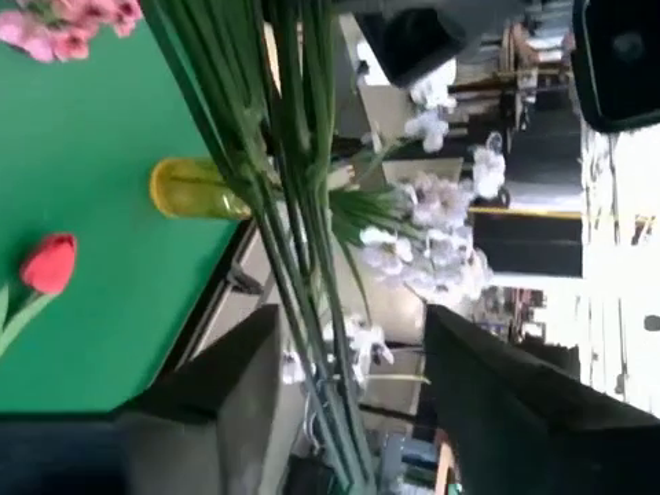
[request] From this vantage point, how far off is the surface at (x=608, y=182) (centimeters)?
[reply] 420.8
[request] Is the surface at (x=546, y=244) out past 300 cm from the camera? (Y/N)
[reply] Y.
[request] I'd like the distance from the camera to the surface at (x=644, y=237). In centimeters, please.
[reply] 399.5
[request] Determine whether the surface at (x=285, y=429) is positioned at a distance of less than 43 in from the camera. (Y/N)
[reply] N.
